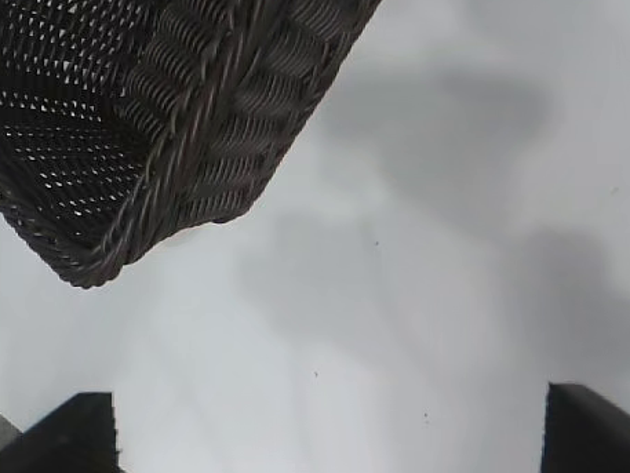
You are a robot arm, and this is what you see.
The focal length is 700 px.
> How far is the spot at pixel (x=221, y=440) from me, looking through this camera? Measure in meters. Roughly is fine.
The spot at pixel (x=221, y=440) has a depth from the camera of 0.36 m.
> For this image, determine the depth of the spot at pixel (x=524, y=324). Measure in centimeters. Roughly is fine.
Looking through the camera, the spot at pixel (x=524, y=324) is about 29 cm away.
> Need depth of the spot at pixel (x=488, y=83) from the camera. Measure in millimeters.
The distance from the camera to the spot at pixel (x=488, y=83) is 312 mm.
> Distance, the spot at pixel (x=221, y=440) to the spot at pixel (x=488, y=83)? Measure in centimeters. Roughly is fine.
Between the spot at pixel (x=221, y=440) and the spot at pixel (x=488, y=83), the distance is 22 cm.
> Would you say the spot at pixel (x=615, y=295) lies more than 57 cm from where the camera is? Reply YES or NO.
NO
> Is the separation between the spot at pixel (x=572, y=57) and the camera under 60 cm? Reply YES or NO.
YES
